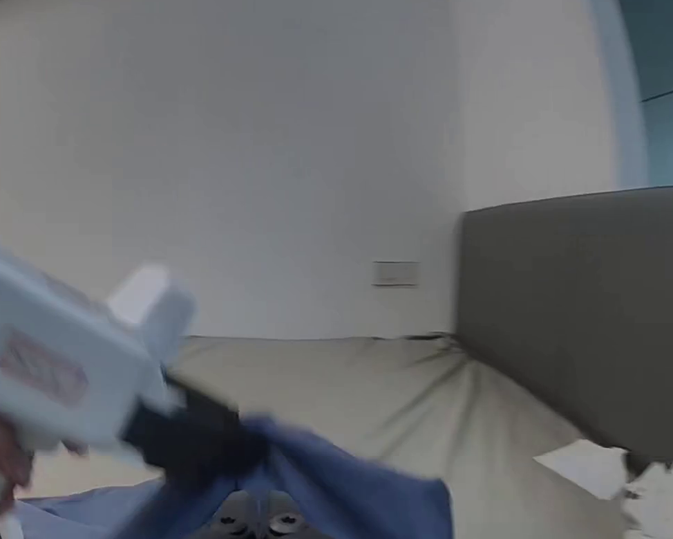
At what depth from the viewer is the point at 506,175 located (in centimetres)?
122.3

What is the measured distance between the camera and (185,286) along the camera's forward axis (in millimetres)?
1468

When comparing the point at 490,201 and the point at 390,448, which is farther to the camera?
the point at 490,201

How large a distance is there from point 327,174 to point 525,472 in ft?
3.987

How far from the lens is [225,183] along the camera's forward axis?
1.462 m

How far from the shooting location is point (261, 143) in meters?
1.467

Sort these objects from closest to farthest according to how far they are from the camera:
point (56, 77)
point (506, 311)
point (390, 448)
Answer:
point (390, 448) → point (506, 311) → point (56, 77)

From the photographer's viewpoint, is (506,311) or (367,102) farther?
(367,102)

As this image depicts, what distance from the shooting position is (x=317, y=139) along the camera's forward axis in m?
1.489

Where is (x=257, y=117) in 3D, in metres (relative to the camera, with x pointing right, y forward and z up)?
(-0.290, 1.458, 0.600)

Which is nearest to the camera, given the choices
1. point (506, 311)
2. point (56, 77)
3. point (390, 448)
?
point (390, 448)

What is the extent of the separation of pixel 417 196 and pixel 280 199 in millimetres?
538

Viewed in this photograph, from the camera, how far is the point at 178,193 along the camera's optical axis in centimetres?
144.3

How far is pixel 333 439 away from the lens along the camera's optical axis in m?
0.711

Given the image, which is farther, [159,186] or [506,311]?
[159,186]

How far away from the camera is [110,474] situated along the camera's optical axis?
513mm

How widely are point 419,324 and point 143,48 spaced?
5.383ft

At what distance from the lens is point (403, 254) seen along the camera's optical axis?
155.0cm

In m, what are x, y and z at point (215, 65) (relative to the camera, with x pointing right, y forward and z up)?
(-0.455, 1.426, 0.847)

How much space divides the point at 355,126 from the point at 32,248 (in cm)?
147.7

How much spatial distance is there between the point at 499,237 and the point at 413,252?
43.6 cm

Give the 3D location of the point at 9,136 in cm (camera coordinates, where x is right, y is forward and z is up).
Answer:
(-146.1, 132.7, 68.9)

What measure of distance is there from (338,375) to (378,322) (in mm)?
510
